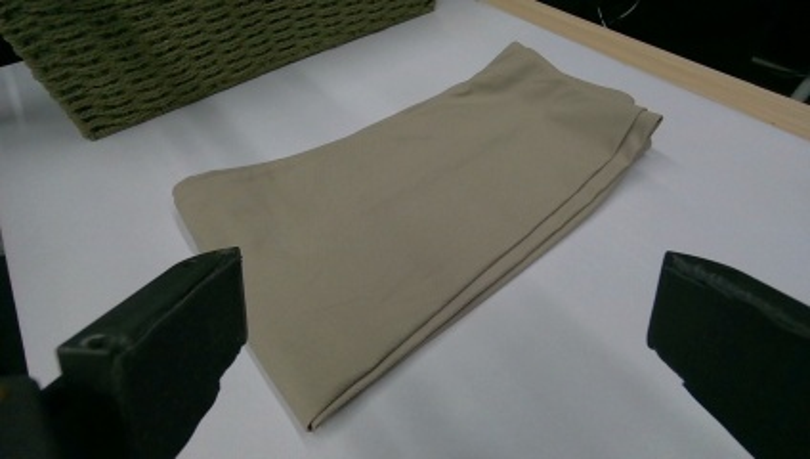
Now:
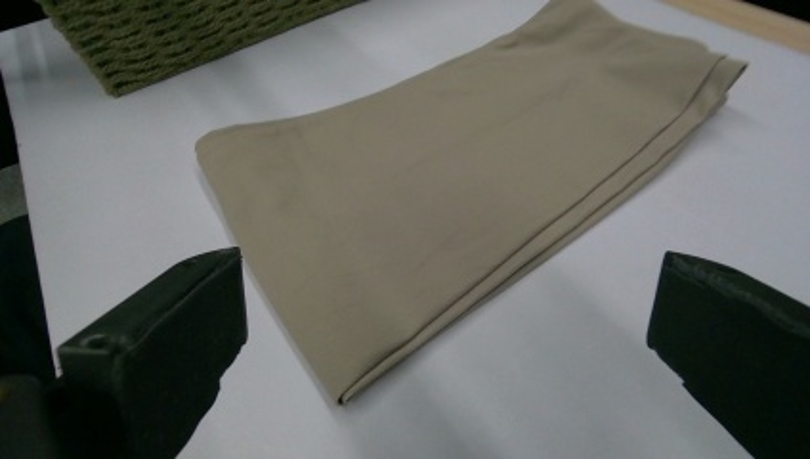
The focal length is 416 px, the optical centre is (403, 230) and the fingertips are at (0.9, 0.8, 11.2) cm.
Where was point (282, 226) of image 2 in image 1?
[256, 266]
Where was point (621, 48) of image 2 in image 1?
[562, 98]
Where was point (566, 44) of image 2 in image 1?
[514, 94]
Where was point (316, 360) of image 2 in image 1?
[287, 391]
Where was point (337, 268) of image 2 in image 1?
[307, 304]
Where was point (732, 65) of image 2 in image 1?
[651, 117]
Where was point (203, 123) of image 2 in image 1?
[179, 167]
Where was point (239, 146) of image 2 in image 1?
[215, 190]
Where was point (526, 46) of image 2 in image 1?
[479, 95]
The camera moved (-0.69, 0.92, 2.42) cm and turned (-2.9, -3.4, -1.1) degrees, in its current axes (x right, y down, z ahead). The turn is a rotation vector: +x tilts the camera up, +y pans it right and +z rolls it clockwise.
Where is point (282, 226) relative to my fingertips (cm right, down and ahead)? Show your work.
In image 1: (256, 266)
Lens distortion: small
Without the rotation = (256, 266) rotated by (2.9, 3.4, 1.1) degrees = (283, 242)
Disparity in y = 242 - 226 = 16 px
Pixels from centre = 242 - 230 = 12 px
Depth = (focal length · move down - pixels from centre · move ahead) / disparity = (416 · 0.92 - 12 · 2.42) / 16 = (382.72 - 29.04) / 16 = 353.68 / 16 = 22.1 cm
Right of the camera = (x - centre x) · depth / focal length = (282 - 403) · 22.1 / 416 = -6.4 cm
Down from the camera = (y - centre y) · depth / focal length = (226 - 230) · 22.1 / 416 = -0.2 cm
Offset = (right, down, depth) - fingertips = (-6.4, -0.2, 22.1) - (0.9, 0.8, 11.2) = (-7.3, -1.0, 10.9) cm
Between the fingers? no
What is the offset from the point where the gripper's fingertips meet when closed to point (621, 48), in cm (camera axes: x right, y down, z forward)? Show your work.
In image 1: (562, 98)
Lens distortion: small
Without the rotation = (562, 98) rotated by (2.9, 3.4, 1.1) degrees = (597, 74)
Disparity in y = 74 - 48 = 26 px
Pixels from centre = 74 - 230 = -156 px
Depth = (focal length · move down - pixels from centre · move ahead) / disparity = (416 · 0.92 - (-156) · 2.42) / 26 = (382.72 - (-377.52)) / 26 = 760.24 / 26 = 29.2 cm
Right of the camera ≈ 15.5 cm
Down from the camera ≈ -12.9 cm
Offset = (right, down, depth) - fingertips = (15.5, -12.9, 29.2) - (0.9, 0.8, 11.2) = (14.6, -13.7, 18.0) cm
Between the fingers? no
